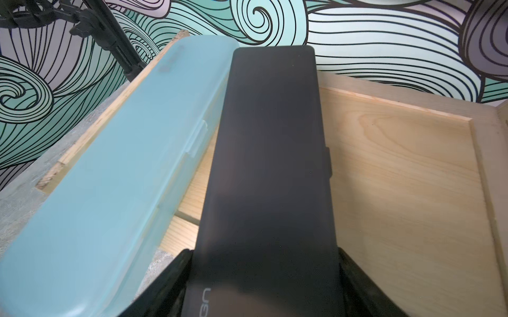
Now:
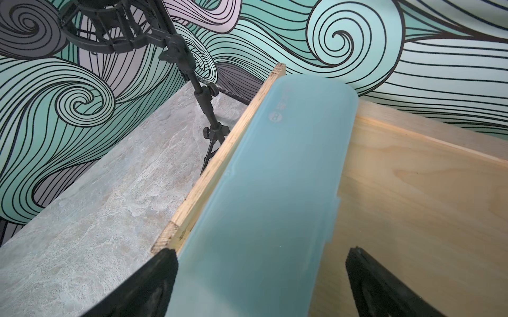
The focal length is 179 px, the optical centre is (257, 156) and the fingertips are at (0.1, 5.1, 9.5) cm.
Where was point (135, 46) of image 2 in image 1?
[43, 22]
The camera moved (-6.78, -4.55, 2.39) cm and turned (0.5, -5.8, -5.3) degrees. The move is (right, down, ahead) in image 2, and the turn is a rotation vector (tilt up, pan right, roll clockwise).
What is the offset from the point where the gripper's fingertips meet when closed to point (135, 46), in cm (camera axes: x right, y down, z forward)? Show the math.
Match in image 1: (43, 22)
Lens distortion: small
With the camera's turn undone = (43, 22) rotated by (-0.5, 5.8, 5.3) degrees = (95, 21)
Shift in x = 95 − 135 = -40 px
Pixels from centre = 95 − 257 = -162 px
Depth = (focal length × move right − pixels from centre × move ahead) / shift = (179 × (-6.78) − (-162) × 2.39) / (-40) = (-1213.62 − (-387.18)) / (-40) = -826.44 / (-40) = 20.7 cm
Right of the camera ≈ -14.2 cm
Down from the camera ≈ -12.0 cm
Offset = (right, down, depth) − fingertips = (-14.2, -12.0, 20.7) − (0.1, 5.1, 9.5) = (-14.3, -17.1, 11.2) cm
Between the fingers? no
